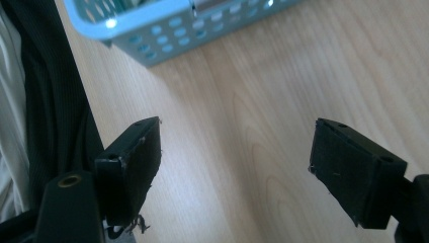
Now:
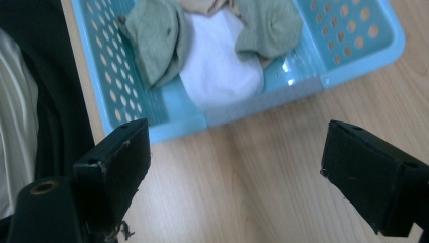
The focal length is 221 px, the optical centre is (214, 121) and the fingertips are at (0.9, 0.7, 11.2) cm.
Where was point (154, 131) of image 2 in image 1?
[126, 18]
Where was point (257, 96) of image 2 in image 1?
out of view
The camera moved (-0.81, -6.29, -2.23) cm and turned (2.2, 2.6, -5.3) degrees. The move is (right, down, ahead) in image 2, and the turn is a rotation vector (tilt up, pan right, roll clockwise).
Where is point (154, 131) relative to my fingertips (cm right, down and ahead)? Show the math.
Same point in image 1: (126, 18)
Lens distortion: small
With the camera's turn undone = (126, 18) rotated by (-2.2, -2.6, 5.3) degrees = (125, 18)
Shift in y = 18 - 131 = -113 px
Pixels from centre = 18 - 121 = -103 px
Depth = (focal length * move down - pixels from centre * move ahead) / shift = (221 * (-6.29) - (-103) * (-2.23)) / (-113) = (-1390.09 - 229.69) / (-113) = -1619.78 / (-113) = 14.3 cm
Right of the camera = (x - centre x) * depth / focal length = (154 - 214) * 14.3 / 221 = -3.9 cm
Down from the camera = (y - centre y) * depth / focal length = (131 - 121) * 14.3 / 221 = 0.6 cm
Offset = (right, down, depth) - fingertips = (-3.9, 0.6, 14.3) - (0.9, 0.7, 11.2) = (-4.8, -0.1, 3.1) cm
Would closing now pinch that exact spot? no
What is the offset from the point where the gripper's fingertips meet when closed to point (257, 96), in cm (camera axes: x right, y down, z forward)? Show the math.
Same point in image 1: out of view, so can't triangulate
Depth ~ 14.5 cm
Right of the camera = (x - centre x) * depth / focal length = (257 - 214) * 14.5 / 221 = 2.8 cm
Down from the camera = (y - centre y) * depth / focal length = (96 - 121) * 14.5 / 221 = -1.6 cm
Offset = (right, down, depth) - fingertips = (2.8, -1.6, 14.5) - (0.9, 0.7, 11.2) = (1.9, -2.3, 3.3) cm
Would closing now pinch that exact spot? no
